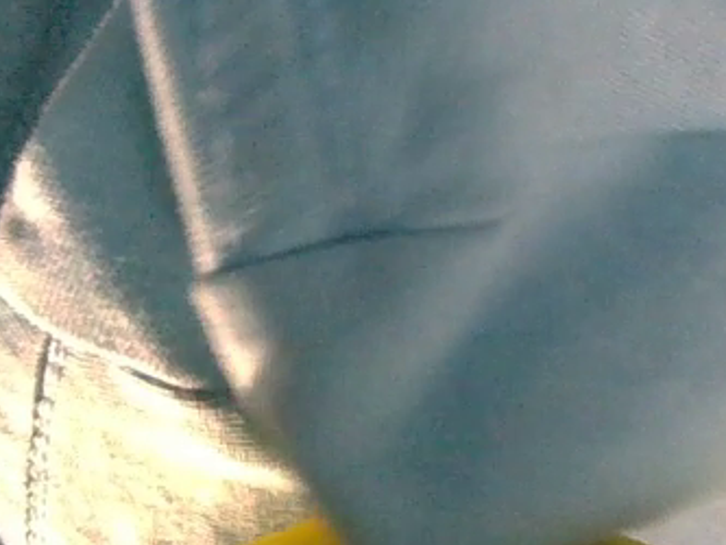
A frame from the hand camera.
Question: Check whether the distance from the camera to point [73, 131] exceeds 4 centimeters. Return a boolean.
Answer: True

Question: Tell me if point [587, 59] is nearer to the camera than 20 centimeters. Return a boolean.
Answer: True

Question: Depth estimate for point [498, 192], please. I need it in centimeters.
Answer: 10.5 centimeters or so.

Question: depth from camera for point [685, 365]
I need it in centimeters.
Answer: The camera is 11.3 centimeters from point [685, 365].

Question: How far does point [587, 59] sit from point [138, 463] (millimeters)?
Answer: ~74 millimeters

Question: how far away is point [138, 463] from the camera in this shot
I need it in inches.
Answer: The depth is 4.0 inches.

